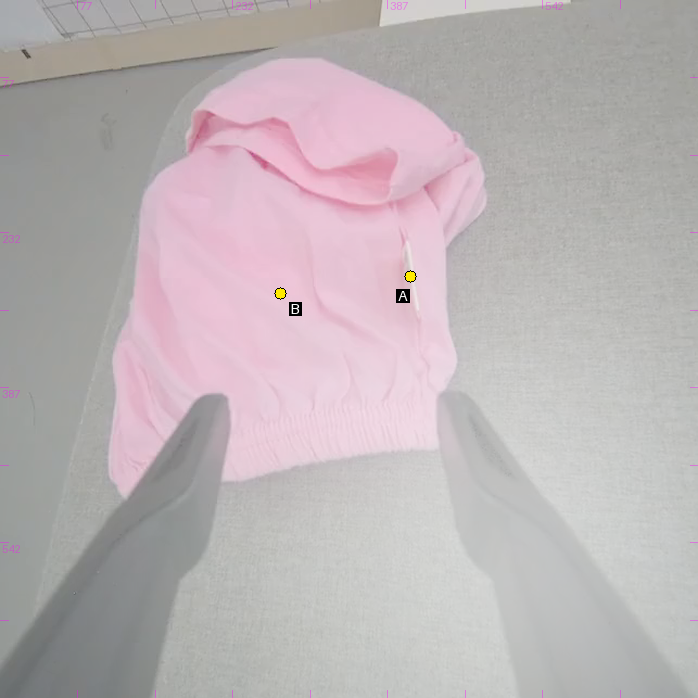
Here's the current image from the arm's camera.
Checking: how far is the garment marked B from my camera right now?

Along the camera's viewing axis, the garment marked B is 20.0 cm out.

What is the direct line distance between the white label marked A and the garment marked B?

distance from the white label marked A to the garment marked B is roughly 4.9 cm

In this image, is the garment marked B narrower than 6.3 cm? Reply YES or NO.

NO

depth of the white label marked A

From the lens, the white label marked A is about 19.6 cm away.

